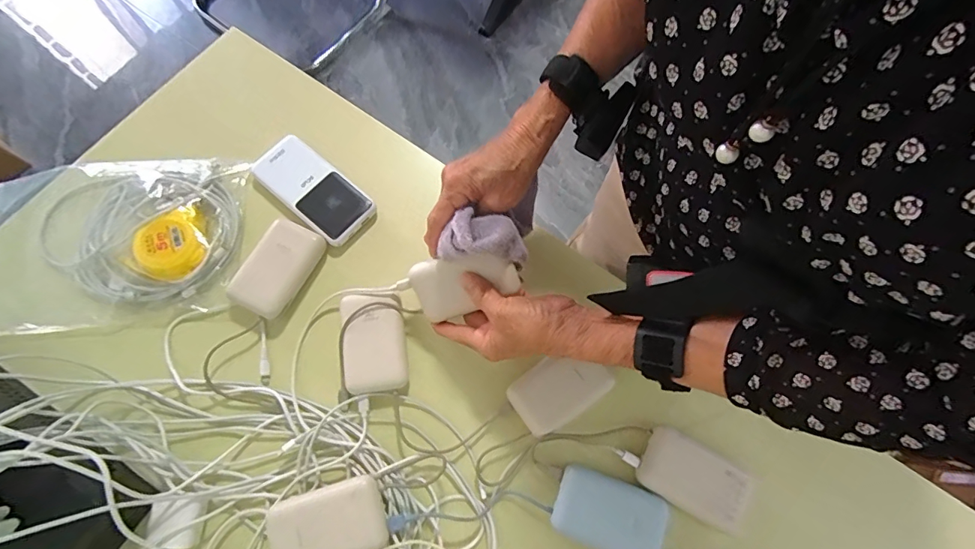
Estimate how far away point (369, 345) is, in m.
0.459
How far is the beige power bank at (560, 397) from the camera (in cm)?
46.3
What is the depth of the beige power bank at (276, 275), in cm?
48.5
